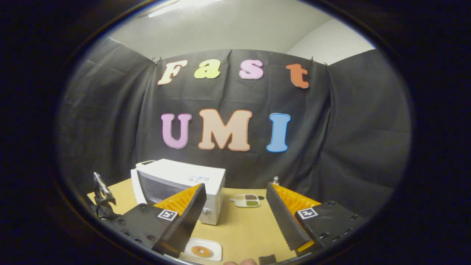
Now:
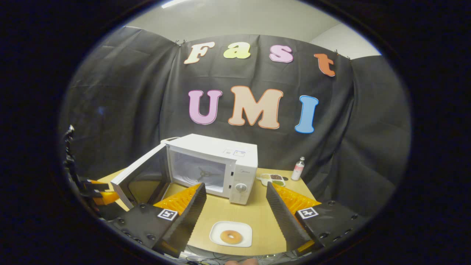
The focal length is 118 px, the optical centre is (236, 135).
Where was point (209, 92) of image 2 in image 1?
[179, 116]
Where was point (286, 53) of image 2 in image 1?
[256, 68]
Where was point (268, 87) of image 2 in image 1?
[236, 108]
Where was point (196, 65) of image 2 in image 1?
[169, 86]
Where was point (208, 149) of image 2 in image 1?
[173, 176]
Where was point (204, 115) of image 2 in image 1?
[176, 139]
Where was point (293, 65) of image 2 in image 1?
[263, 81]
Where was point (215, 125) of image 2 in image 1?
[187, 149]
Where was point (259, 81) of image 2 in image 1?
[228, 102]
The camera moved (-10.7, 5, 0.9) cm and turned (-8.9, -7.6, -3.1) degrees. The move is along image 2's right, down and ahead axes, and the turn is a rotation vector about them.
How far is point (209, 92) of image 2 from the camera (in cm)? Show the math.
Match in image 1: (179, 116)
Lens distortion: too large to triangulate
Estimated depth ≈ 79.8 cm
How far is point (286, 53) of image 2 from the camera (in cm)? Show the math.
Match in image 1: (256, 68)
Lens distortion: too large to triangulate
Estimated depth ≈ 67.2 cm
